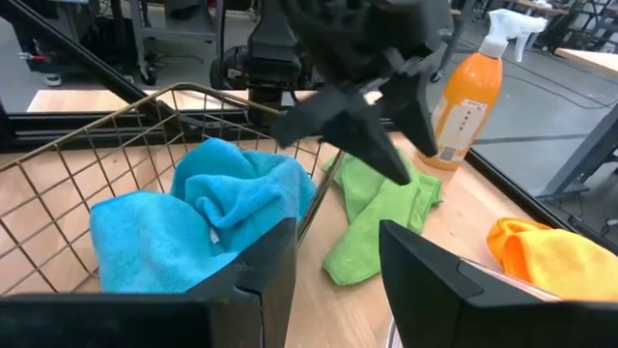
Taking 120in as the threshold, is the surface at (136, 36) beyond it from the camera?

no

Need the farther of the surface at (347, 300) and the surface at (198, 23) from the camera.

the surface at (198, 23)

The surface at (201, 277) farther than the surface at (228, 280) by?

7.0in

